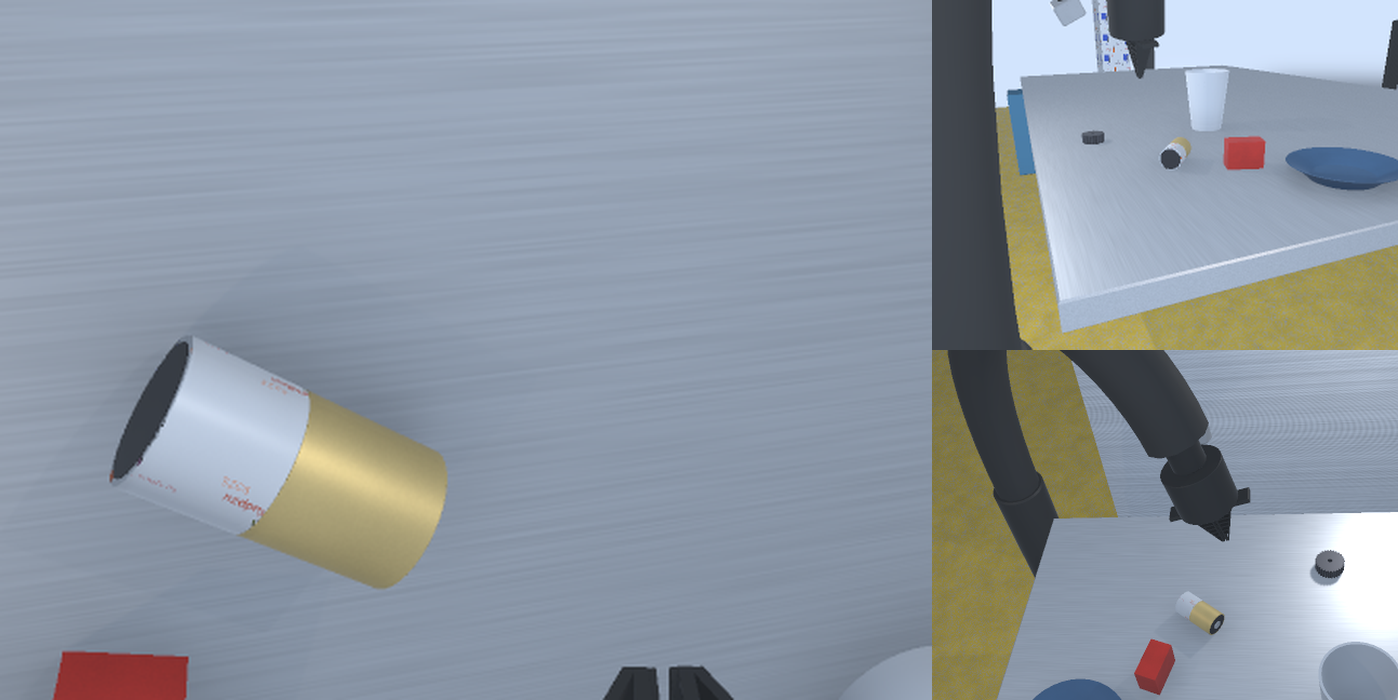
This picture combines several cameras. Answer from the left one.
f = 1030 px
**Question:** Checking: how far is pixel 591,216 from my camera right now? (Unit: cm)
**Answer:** 22.5 cm, roughly.

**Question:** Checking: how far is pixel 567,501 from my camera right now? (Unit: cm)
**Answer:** 26.2 cm, roughly.

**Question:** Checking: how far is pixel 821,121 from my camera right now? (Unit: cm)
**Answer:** 22.4 cm, roughly.

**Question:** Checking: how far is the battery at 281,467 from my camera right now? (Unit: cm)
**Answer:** 20.4 cm, roughly.

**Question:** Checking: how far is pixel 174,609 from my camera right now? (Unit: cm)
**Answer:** 25.4 cm, roughly.

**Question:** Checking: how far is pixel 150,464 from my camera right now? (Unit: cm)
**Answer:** 19.6 cm, roughly.

